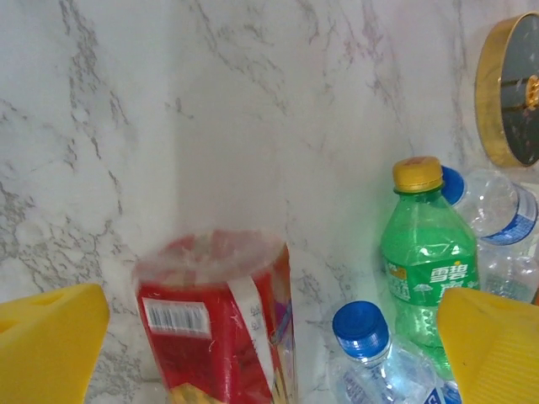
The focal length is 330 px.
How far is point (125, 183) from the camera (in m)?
0.15
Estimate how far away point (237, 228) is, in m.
0.18
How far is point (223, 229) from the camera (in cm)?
17.8
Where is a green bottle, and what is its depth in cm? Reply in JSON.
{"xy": [429, 246], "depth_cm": 21.1}
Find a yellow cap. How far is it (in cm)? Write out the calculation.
Location: (416, 174)
Opposite edges: (393, 177), (441, 171)
Size in the image = √((441 - 393)² + (177 - 171)²) = 48 px
Physical size ≈ 2.9 cm
Distance from the camera = focal length × physical size / size in the image = 330 × 2.9 / 48 = 19.9 cm
